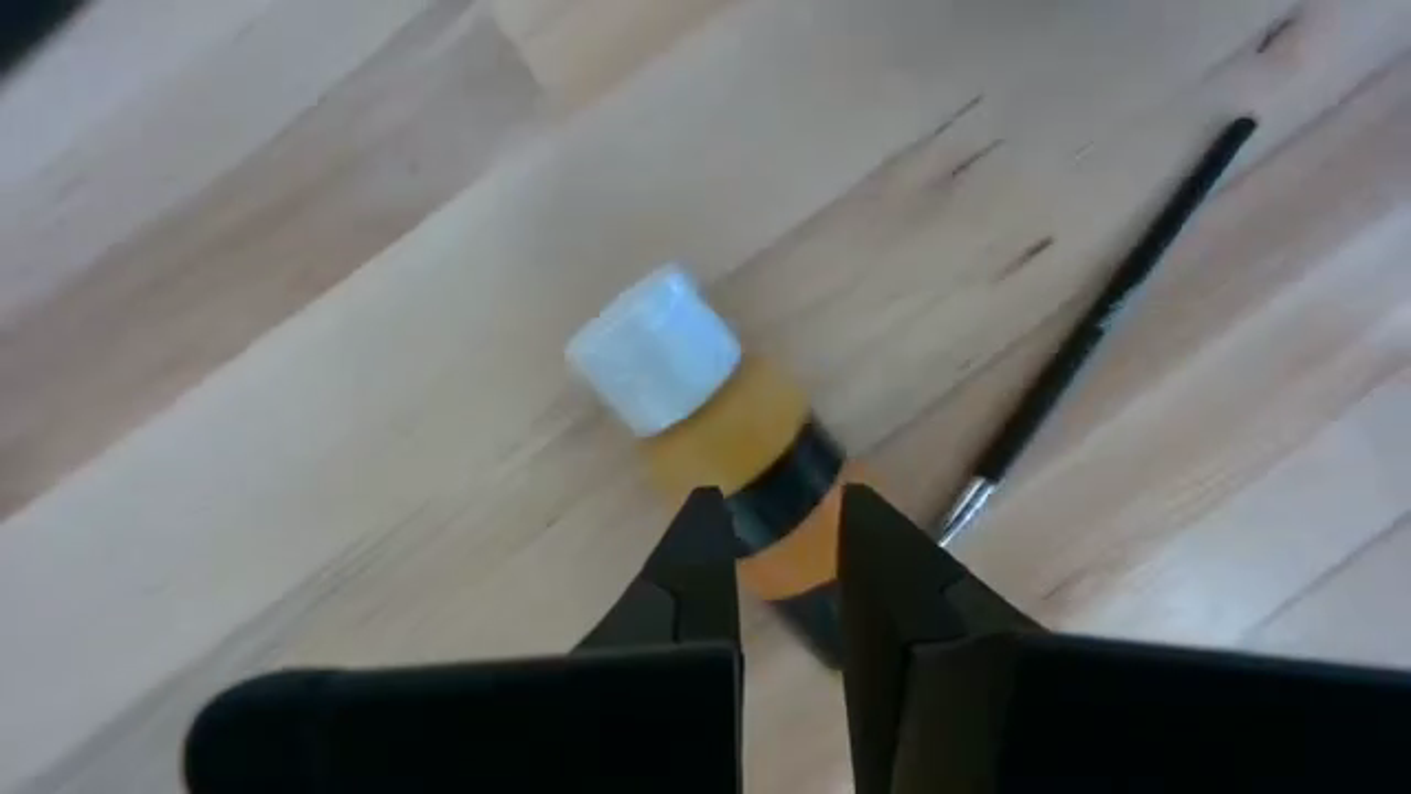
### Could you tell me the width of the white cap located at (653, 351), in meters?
approx. 0.028 meters

